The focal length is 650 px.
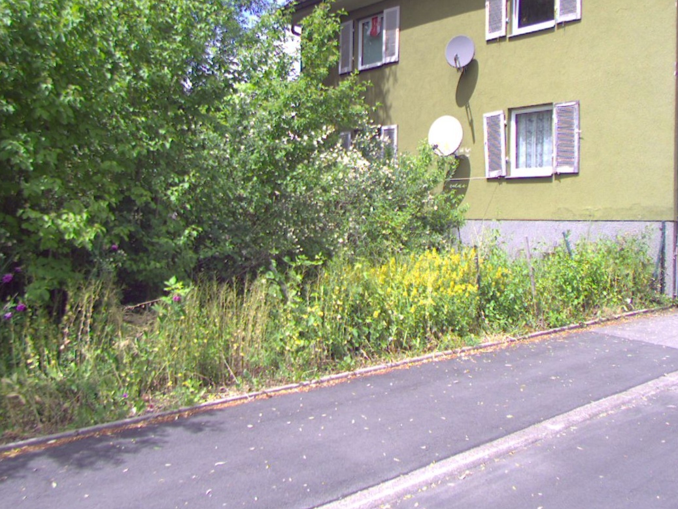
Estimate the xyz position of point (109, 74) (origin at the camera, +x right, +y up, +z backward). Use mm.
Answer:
(-2040, 1539, -5569)

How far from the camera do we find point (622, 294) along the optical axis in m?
10.5

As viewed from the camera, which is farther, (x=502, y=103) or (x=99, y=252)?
(x=502, y=103)

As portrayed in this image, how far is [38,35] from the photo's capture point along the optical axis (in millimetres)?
4898

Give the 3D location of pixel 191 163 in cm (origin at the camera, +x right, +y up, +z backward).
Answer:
(-151, 89, -655)

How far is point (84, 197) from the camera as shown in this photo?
5.92 meters

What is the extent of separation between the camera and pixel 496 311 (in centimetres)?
821

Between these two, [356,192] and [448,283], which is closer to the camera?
[448,283]

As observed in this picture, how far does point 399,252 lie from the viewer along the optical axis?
8297mm

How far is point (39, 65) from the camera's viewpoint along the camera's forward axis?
488cm

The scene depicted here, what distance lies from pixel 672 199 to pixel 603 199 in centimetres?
112

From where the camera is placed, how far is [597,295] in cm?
975

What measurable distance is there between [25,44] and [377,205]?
6.13 m

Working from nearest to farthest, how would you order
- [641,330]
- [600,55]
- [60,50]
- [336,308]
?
[60,50], [336,308], [641,330], [600,55]

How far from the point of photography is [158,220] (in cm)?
600

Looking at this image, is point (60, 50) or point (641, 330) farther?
point (641, 330)

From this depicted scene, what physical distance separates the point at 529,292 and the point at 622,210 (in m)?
3.92

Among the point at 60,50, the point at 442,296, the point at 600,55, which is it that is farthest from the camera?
the point at 600,55

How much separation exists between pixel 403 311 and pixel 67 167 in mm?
3630

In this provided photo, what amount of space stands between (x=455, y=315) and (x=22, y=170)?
4776 mm

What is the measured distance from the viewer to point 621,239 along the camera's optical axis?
1062 centimetres

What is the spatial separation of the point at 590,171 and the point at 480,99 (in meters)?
2.81

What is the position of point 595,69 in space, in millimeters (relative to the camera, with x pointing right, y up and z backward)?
(4640, 3235, -11883)
